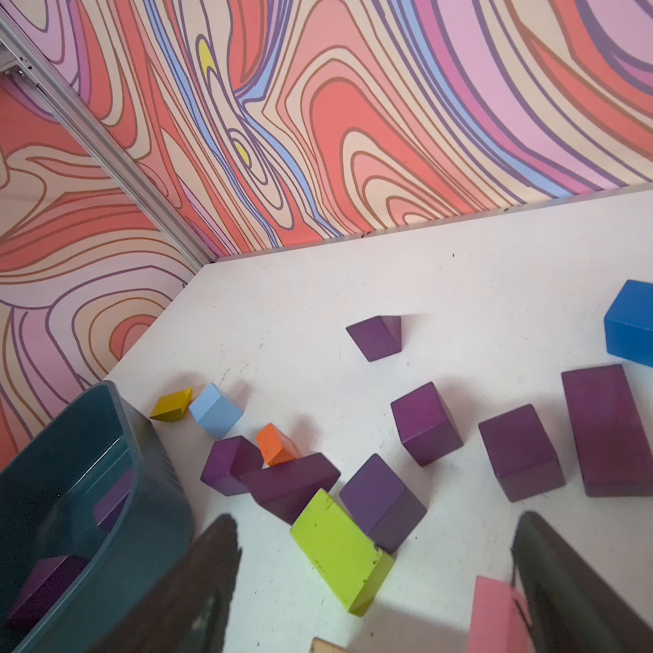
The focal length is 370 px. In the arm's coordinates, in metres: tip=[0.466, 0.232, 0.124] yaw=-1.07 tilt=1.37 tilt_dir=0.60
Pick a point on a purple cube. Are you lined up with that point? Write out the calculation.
Purple cube: pixel (525, 463)
Spot straight below the gripper: (469, 625)
Offset right in the image: about 0.039 m
Offset up in the image: about 0.053 m
Image right, in the arm's axes = (cos(yaw), sin(yaw)) = (cos(-1.07), sin(-1.07)) = (0.480, -0.877)
Image up, in the arm's axes = (-sin(yaw), cos(yaw)) = (0.877, 0.480)
Move = offset right * image right + offset up * image up = 0.039 * (0.480, -0.877) + 0.053 * (0.877, 0.480) = (0.065, -0.009) m
Target = tip + move = (0.466, 0.232) + (0.065, -0.009) = (0.531, 0.223) m
Distance to move = sqrt(0.065^2 + (-0.009)^2) = 0.066 m
Lined up (within 0.02 m)? 0.066 >= 0.02, so no
